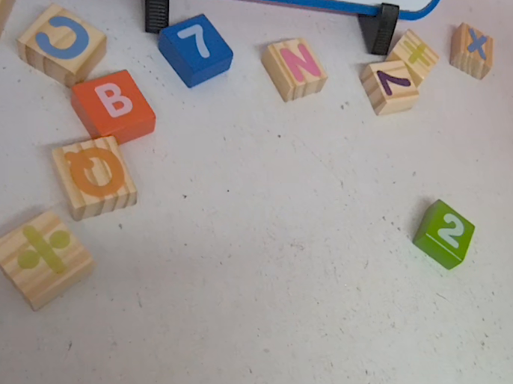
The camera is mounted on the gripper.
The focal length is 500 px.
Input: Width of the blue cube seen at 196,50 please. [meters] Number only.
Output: 0.032
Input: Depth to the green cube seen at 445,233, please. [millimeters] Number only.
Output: 307
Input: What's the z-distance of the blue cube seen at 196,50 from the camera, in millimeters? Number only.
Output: 279
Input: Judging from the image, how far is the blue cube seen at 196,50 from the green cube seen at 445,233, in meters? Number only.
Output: 0.175
